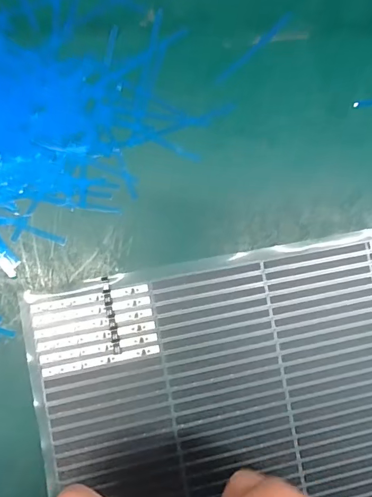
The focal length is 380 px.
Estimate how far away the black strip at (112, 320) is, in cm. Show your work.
Opposite edges: (103, 277), (118, 354)
Real span ≈ 4.1 cm
Apparent span = √((118 − 103)² + (354 − 277)²) = 78 px
Depth = focal length × real span / apparent span = 380 × 4.1 / 78 = 20.0 cm
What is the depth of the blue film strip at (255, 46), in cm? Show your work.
Opposite edges: (216, 83), (291, 15)
Real span ≈ 5.7 cm
Apparent span = √((291 − 216)² + (83 − 15)²) = 101 px
Depth = focal length × real span / apparent span = 380 × 5.7 / 101 = 21.4 cm
